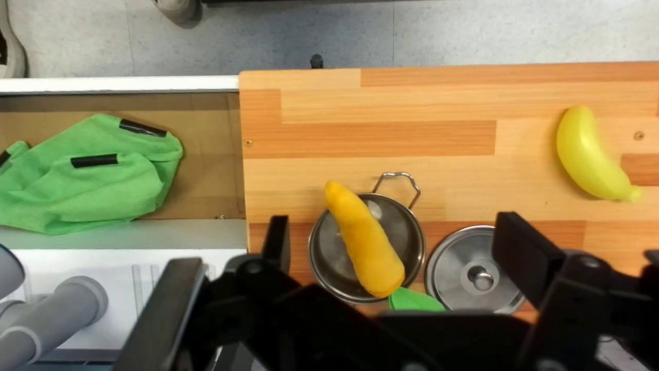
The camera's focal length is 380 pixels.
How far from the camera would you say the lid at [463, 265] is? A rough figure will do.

36 cm

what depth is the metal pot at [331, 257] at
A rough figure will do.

35 cm

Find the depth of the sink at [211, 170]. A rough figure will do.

45 cm

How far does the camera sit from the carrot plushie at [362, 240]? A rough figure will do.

30 cm

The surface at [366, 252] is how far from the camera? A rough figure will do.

30 cm

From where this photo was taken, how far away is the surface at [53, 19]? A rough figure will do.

88 cm

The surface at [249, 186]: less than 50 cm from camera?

yes

